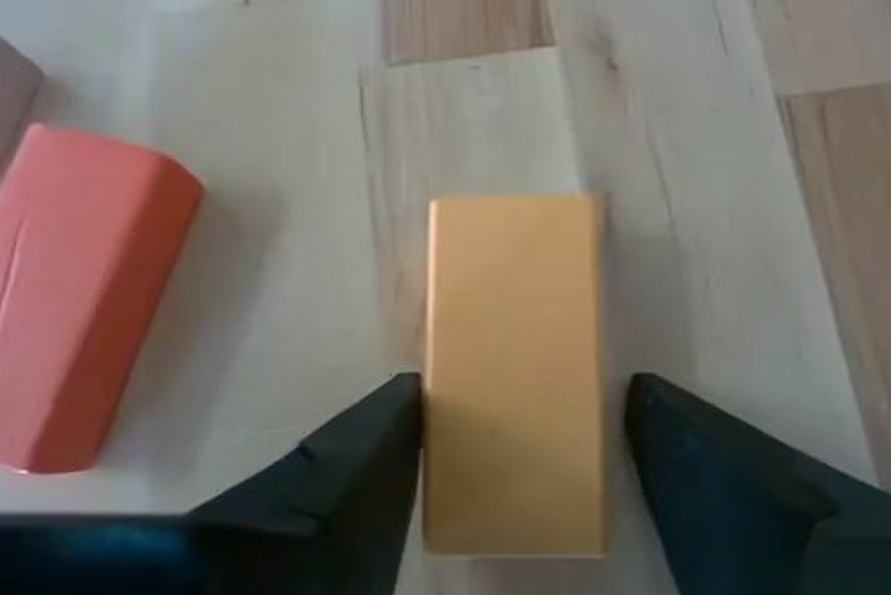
1. Exercise: find the lateral displacement from the fingertips to the orange block at [31, 351]. (in cm) Digits only. Positive means left.
8.9
2. How far sideways must you move the gripper to be aligned with the orange bar at [512, 498] in cm? Digits only. Use signs: + is left.
0.5
3. Which vertical way does the arm shift, in its camera's picture, to aim straight at the orange block at [31, 351]?
up
